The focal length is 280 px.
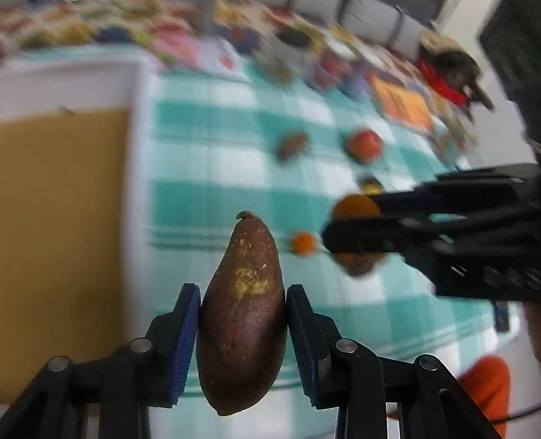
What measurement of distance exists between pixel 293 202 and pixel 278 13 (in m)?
1.077

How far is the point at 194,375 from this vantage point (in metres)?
0.264

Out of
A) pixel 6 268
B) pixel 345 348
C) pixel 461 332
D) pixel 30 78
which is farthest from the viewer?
pixel 461 332

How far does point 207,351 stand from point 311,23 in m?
1.388

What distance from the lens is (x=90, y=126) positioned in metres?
0.356

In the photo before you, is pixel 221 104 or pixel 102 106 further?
pixel 221 104

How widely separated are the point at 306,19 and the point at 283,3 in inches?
5.41

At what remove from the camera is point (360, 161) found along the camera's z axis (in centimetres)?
52.1

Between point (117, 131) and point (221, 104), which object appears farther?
point (221, 104)

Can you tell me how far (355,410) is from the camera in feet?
0.178

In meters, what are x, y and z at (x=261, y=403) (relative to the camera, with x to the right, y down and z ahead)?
(-0.005, 0.207, 0.271)

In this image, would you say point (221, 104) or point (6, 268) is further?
point (221, 104)

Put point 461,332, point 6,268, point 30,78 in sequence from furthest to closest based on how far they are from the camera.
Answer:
point 461,332, point 30,78, point 6,268

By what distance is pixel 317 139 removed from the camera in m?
0.509

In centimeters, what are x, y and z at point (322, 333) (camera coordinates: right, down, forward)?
(1.8, 3.7, 8.7)

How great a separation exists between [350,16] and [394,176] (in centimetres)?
111.7

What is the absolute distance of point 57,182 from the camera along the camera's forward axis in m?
0.299

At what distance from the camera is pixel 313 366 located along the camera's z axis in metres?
0.073

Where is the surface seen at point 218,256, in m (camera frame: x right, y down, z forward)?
(-0.063, 0.045, 0.341)

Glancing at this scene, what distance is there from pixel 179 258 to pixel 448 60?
165.7cm

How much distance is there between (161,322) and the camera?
0.086m

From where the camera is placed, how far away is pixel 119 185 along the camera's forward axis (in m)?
0.331

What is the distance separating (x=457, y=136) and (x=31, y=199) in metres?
0.880
